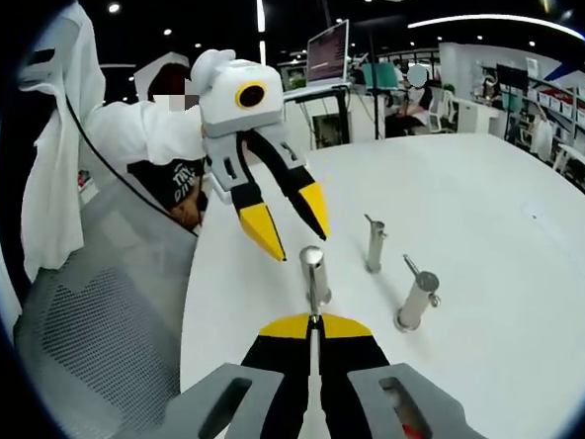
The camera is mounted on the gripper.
[request] Which has more distance from the camera: point (289, 205) or point (240, 90)?
[reply] Point (289, 205).
[request] What distance separates point (412, 327) from the camera? A rough figure will do.
[reply] Approximately 15cm.
[request] Can you measure point (354, 178) to point (233, 343)? A rough figure will do.
[reply] Approximately 35cm.
[request] Camera distance of point (453, 135)? A rough figure will do.
[reply] Approximately 57cm.
